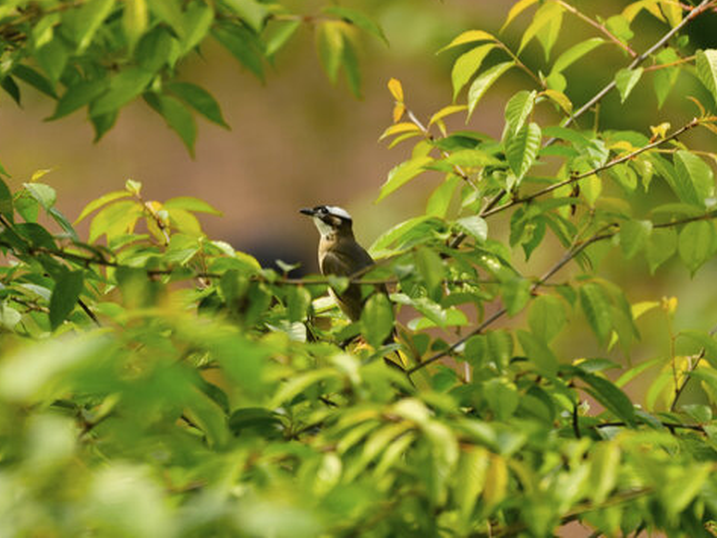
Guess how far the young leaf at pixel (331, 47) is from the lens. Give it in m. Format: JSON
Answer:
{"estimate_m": 1.082}
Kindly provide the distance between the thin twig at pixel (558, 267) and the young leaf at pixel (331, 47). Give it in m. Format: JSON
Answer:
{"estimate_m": 0.310}
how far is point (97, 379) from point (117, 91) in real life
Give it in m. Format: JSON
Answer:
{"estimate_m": 0.294}
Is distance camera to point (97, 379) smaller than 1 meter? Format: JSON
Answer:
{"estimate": true}
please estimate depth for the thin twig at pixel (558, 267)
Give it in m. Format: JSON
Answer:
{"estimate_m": 1.264}
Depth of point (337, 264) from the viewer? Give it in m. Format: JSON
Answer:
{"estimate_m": 1.964}
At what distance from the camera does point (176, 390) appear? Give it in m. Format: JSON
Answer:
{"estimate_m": 0.860}
